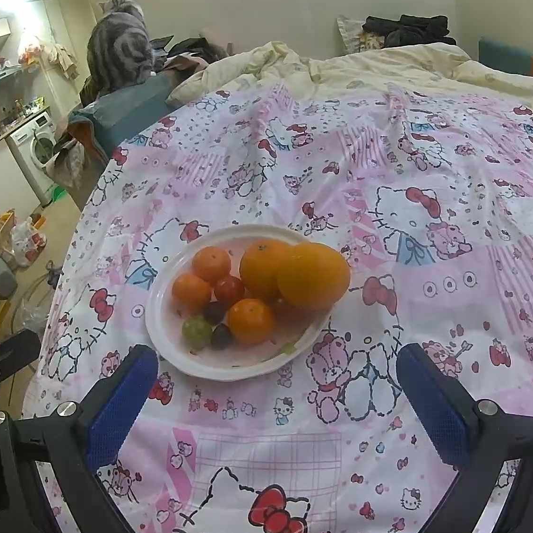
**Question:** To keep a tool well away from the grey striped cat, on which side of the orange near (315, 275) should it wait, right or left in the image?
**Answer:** right

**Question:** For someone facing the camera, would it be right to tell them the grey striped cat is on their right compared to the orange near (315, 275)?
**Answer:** yes

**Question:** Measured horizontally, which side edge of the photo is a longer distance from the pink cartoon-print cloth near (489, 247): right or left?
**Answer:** left

